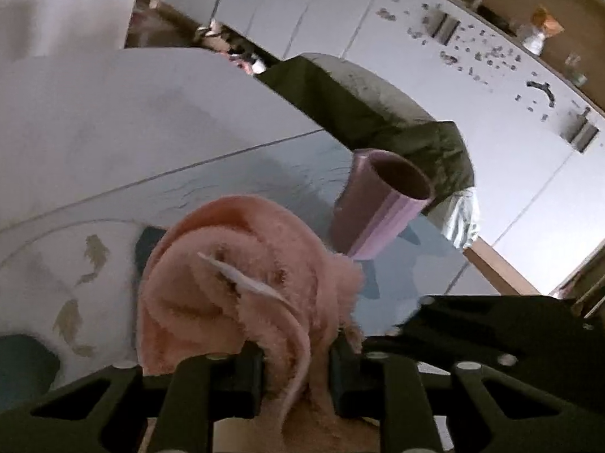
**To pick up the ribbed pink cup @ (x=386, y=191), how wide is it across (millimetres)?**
~79 millimetres

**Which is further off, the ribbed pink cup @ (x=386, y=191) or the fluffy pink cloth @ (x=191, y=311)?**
the ribbed pink cup

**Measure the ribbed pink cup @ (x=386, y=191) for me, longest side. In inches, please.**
~4.6 inches

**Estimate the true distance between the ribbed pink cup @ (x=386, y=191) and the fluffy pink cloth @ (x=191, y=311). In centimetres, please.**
~27.0 centimetres

